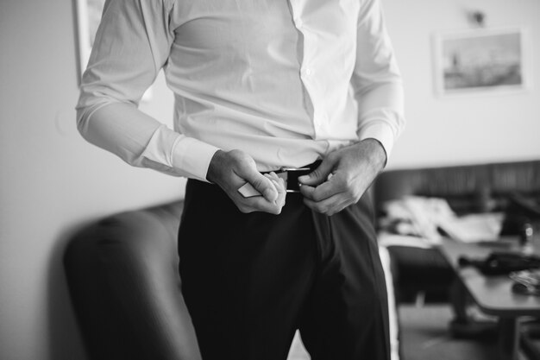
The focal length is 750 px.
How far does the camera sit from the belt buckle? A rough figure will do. 1.1 metres
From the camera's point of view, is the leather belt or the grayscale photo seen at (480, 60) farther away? the grayscale photo
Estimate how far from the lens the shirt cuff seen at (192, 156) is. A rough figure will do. 1.1 metres
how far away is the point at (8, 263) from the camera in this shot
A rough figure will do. 1.3 metres
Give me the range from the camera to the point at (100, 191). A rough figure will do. 1.7 metres
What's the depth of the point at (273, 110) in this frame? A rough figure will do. 1.1 metres
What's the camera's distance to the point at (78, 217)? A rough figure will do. 1.6 metres
